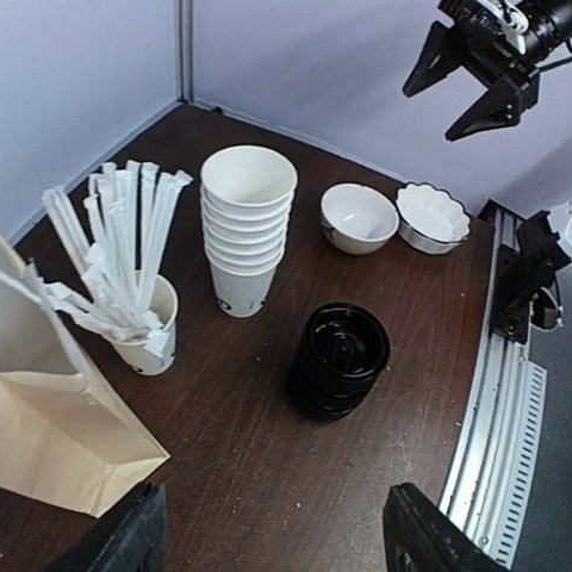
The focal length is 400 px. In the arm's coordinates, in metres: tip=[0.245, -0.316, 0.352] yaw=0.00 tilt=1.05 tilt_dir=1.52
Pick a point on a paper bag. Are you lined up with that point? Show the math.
Paper bag: pixel (26, 416)
Where the gripper would land, going straight down: (248, 536)
Error right in the image ≈ -0.142 m
Error up in the image ≈ 0.048 m
Image right, in the arm's axes = (cos(yaw), sin(yaw)) = (cos(0.00), sin(0.00)) = (1.000, 0.000)
Image up, in the arm's axes = (-sin(yaw), cos(yaw)) = (0.000, 1.000)
Move = error right * image right + error up * image up = -0.142 * (1.000, 0.000) + 0.048 * (0.000, 1.000) = (-0.142, 0.048) m
Goal = tip + move = (0.245, -0.316) + (-0.142, 0.048) = (0.103, -0.268) m
Distance to move = sqrt((-0.142)^2 + 0.048^2) = 0.150 m
Lined up (within 0.02 m)? 0.150 >= 0.02, so no
